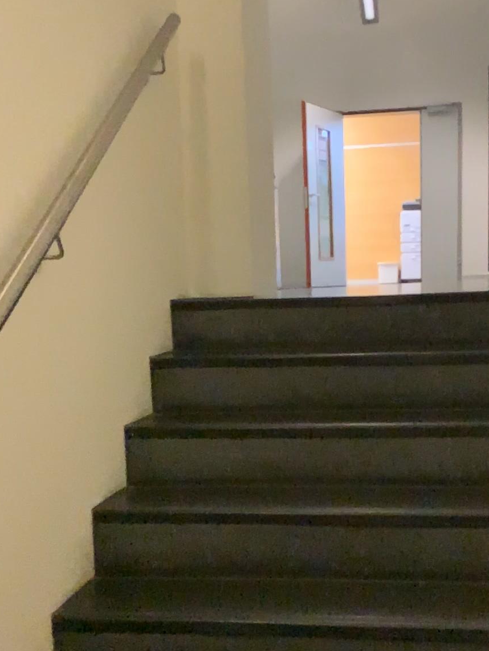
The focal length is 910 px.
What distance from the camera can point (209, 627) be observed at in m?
1.94

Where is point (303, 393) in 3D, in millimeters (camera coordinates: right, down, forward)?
(169, 195, 2593)

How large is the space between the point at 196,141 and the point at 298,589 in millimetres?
1793

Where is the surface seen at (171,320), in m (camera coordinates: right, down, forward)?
(-0.24, -0.01, 2.93)

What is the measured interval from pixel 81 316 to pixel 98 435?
316mm

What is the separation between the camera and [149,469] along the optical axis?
2438 mm

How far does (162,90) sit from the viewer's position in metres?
2.92

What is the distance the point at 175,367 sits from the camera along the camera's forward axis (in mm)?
2795

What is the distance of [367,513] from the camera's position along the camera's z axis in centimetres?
222

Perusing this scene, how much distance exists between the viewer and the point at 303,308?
115 inches

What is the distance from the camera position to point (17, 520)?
1.81 metres

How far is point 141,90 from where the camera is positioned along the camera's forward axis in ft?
8.71

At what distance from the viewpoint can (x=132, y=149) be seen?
2.60 m

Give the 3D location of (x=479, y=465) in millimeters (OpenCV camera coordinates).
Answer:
(601, 360, 2287)
